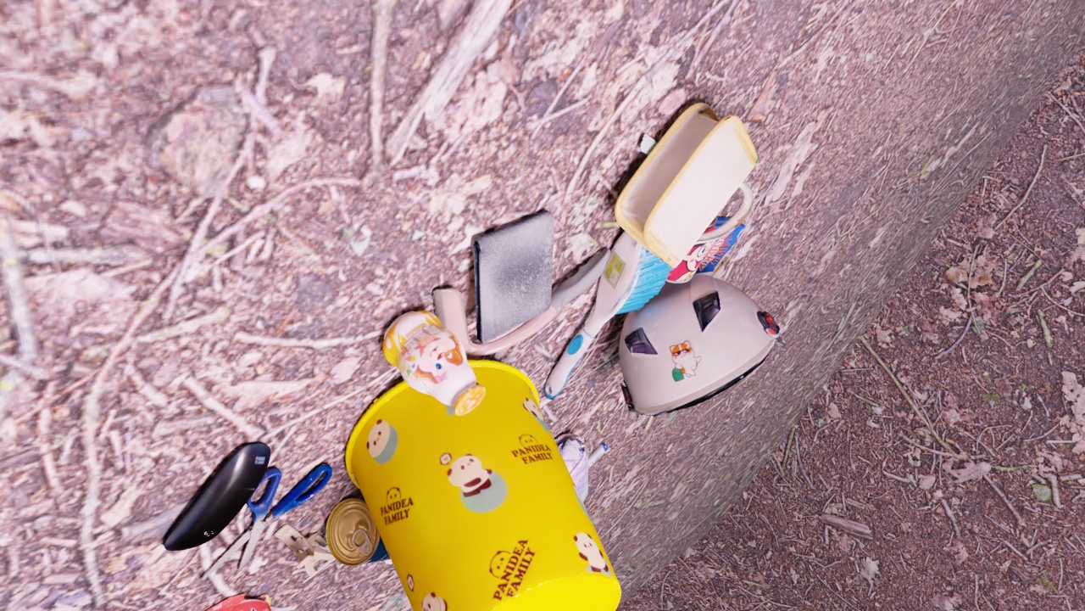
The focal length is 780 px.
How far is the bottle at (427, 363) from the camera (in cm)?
73.2
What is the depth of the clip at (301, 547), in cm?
88.4
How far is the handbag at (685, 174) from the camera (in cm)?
88.3
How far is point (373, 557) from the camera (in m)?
1.01
